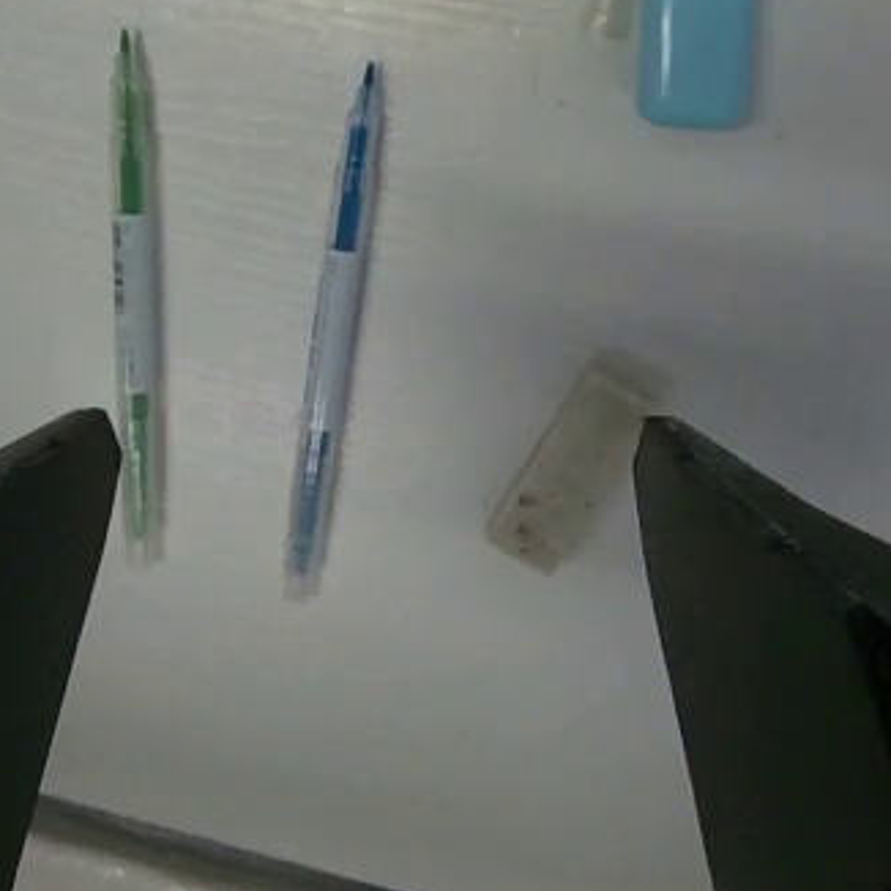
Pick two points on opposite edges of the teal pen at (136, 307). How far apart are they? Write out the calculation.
True size ≈ 14.6 cm
Endpoints: (132, 31), (141, 564)
Apparent size = √((141 − 132)² + (564 − 31)²) = 533 px
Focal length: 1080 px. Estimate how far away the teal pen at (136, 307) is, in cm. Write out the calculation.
Distance from the camera = focal length × true size ÷ apparent size = 1080 × 14.6 ÷ 533 = 29.6 cm
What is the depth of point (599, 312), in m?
0.266
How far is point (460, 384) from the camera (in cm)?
27.6
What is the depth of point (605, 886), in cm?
30.6
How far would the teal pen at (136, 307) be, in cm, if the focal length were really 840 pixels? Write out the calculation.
Distance from the camera = focal length × true size ÷ apparent size = 840 × 14.6 ÷ 533 = 23.0 cm
